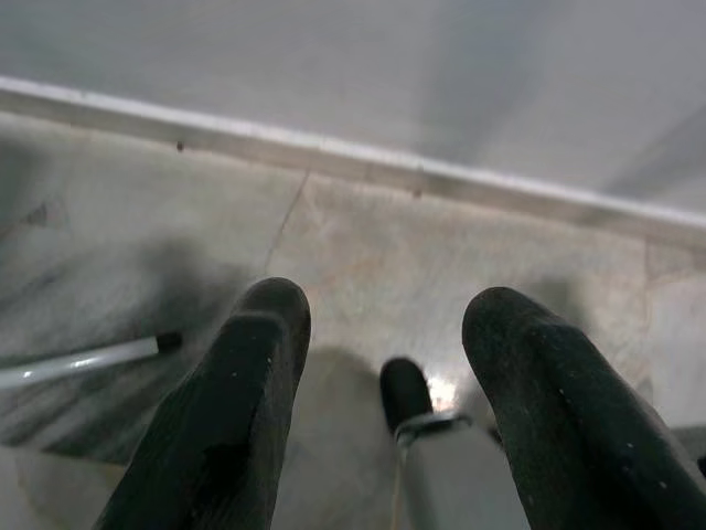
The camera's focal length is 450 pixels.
Question: How far does the spot at <19, 395> lie from the point of view of this shot? Reply in plain English.
Answer: The distance from the camera to the spot at <19, 395> is 25.4in.

Question: Report the point-to-point distance between the spot at <645, 123> and the spot at <412, 128>. Reply in plain English.
Answer: distance from the spot at <645, 123> to the spot at <412, 128> is roughly 10.0in

Question: Which has more distance from the camera: the spot at <645, 123> or the spot at <355, 416>? Reply in plain English.
Answer: Comparing how far the spot at <355, 416> and the spot at <645, 123> are from the camera, the farther is the spot at <355, 416>.

Question: From where this photo was taken, how far away is the spot at <457, 28>? Reply in plain English.
Answer: The camera's distance to the spot at <457, 28> comes out to 15.3in.

Question: What's the camera's distance to the spot at <686, 399>? Reply in plain English.
Answer: The depth of the spot at <686, 399> is 27.3in.

Question: What's the camera depth reading for the spot at <412, 128>? Reply in plain English.
Answer: The camera's distance to the spot at <412, 128> comes out to 22.3in.

Question: Tell me the distance from the camera to the spot at <588, 32>. Reply in plain English.
Answer: The spot at <588, 32> lies at roughly 14.5in from the camera.

